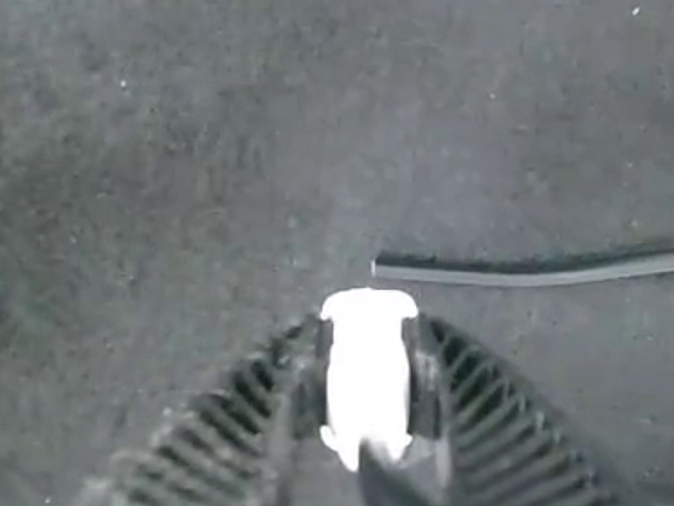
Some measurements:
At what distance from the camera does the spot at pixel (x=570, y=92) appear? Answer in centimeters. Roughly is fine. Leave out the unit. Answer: 17
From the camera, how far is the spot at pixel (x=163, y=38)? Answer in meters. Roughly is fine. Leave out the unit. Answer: 0.17
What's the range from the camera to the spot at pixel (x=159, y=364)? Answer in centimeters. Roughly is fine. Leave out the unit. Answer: 19
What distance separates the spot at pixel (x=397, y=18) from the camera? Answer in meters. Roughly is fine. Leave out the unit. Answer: 0.17
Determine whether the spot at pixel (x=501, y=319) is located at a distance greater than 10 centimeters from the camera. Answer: yes
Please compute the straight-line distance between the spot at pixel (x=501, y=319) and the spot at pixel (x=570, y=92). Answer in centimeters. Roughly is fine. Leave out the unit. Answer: 5
